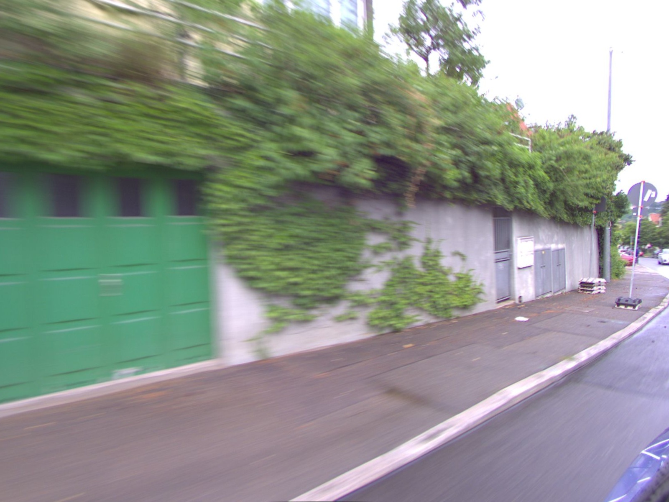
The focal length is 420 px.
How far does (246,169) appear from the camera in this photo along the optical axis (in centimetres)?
487

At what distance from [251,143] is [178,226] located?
1.26m

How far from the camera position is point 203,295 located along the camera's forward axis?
15.8ft

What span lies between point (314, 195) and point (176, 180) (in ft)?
5.88

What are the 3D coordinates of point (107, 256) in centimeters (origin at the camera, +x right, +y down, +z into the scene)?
(-233, 5, 418)

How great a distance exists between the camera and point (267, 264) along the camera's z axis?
16.3ft

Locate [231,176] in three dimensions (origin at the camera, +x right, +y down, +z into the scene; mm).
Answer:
(-1181, -816, 4701)

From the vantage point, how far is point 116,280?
4.24 metres

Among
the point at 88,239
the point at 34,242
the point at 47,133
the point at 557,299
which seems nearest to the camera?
the point at 47,133

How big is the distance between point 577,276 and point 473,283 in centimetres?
740

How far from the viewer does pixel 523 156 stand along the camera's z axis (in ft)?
30.7

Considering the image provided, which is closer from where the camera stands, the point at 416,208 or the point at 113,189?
the point at 113,189

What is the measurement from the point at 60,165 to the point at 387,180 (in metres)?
4.24

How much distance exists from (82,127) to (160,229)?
1227mm

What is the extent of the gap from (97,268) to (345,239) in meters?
3.08

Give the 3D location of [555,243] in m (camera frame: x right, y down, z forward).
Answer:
(6.29, -0.20, 12.04)

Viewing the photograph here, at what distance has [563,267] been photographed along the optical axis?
1260cm

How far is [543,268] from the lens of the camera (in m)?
11.3

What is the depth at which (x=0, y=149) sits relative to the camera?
11.1 ft

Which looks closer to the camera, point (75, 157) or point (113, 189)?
point (75, 157)

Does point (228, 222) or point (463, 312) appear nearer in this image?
point (228, 222)

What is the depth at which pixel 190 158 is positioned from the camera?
4323 millimetres

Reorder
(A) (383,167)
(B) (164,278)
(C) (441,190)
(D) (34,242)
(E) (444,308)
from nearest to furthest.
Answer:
(D) (34,242) → (B) (164,278) → (A) (383,167) → (C) (441,190) → (E) (444,308)
